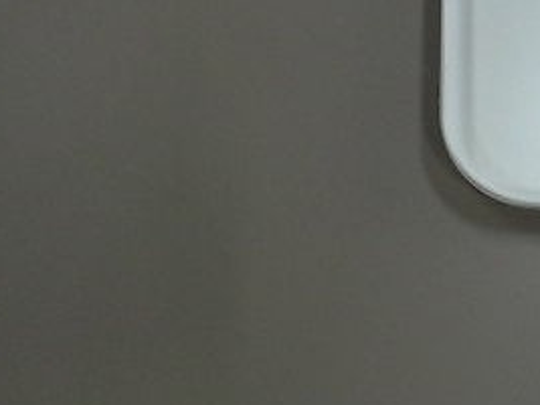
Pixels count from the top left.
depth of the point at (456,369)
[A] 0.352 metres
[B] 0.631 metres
A
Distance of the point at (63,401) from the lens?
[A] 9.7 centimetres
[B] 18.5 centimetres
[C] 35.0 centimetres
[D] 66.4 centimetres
C
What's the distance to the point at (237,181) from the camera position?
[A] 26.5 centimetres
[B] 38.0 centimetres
B
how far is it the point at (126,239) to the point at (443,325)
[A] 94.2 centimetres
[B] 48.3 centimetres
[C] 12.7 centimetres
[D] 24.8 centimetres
C
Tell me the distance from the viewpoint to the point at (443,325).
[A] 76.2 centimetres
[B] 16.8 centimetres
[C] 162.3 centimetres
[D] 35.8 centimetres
D
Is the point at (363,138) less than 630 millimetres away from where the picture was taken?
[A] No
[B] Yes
B
